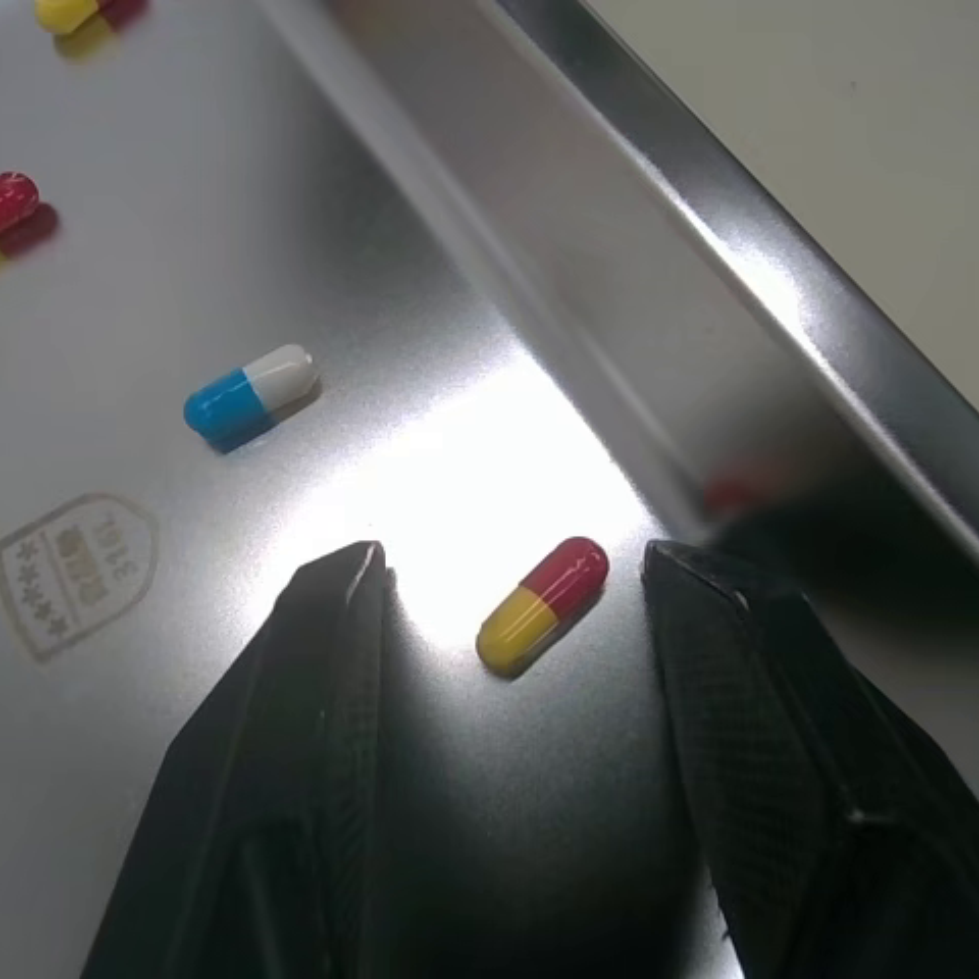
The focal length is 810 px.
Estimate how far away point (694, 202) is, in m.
0.093
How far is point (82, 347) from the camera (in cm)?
12.4
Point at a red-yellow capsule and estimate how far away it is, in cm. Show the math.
Pixel: (557, 590)
Edges: (484, 662), (600, 546)
Apparent size = sqrt((600 - 484)^2 + (662 - 546)^2) = 164 px
True size: about 2.0 cm
Depth = focal length * true size / apparent size = 810 * 2.0 / 164 = 9.9 cm
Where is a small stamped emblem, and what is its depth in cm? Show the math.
Pixel: (78, 565)
Edges: (6, 609), (154, 527)
Apparent size = sqrt((154 - 6)^2 + (609 - 527)^2) = 169 px
True size: about 2.3 cm
Depth = focal length * true size / apparent size = 810 * 2.3 / 169 = 11.0 cm
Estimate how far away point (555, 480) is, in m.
0.109
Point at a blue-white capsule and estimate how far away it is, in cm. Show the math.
Pixel: (235, 406)
Edges: (191, 428), (315, 365)
Apparent size = sqrt((315 - 191)^2 + (428 - 365)^2) = 139 px
True size: about 1.9 cm
Depth = focal length * true size / apparent size = 810 * 1.9 / 139 = 11.1 cm
